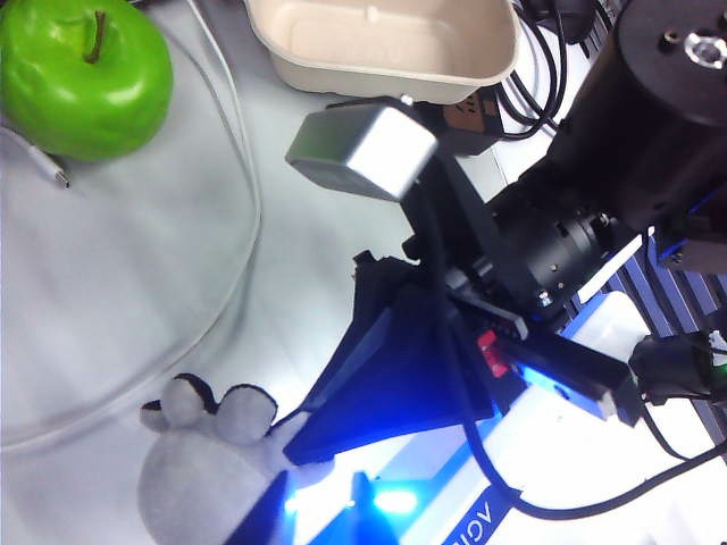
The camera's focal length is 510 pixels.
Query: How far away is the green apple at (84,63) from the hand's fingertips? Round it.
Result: roughly 23 centimetres
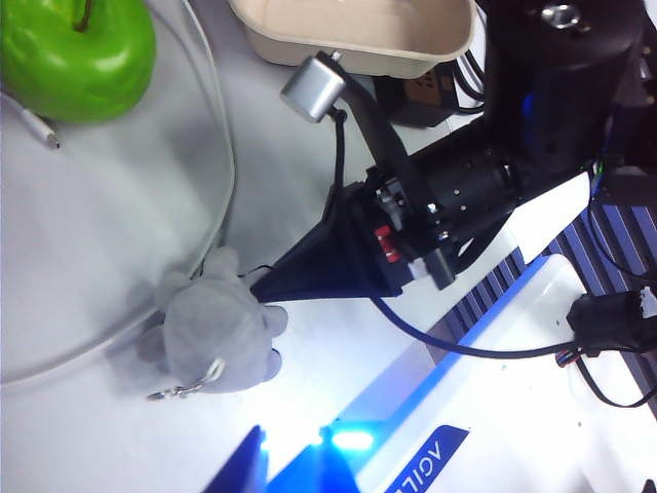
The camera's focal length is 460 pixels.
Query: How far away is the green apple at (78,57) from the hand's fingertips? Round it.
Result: roughly 22 centimetres
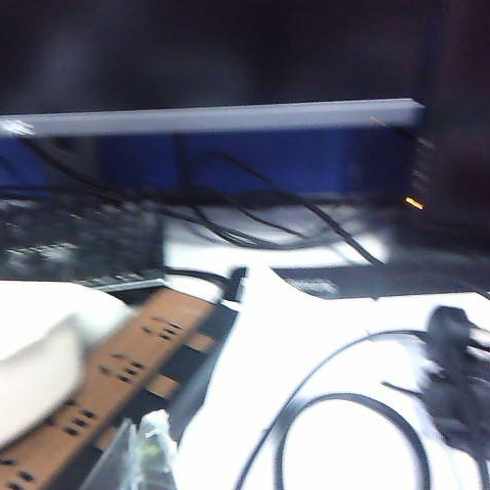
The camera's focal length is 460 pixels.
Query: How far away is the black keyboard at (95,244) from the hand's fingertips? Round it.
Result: roughly 31 centimetres
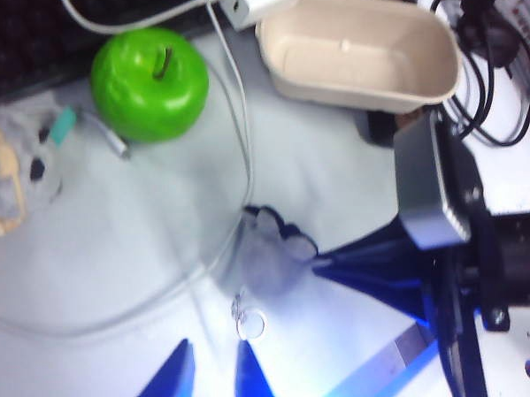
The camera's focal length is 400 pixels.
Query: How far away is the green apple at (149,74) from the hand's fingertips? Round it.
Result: roughly 22 centimetres
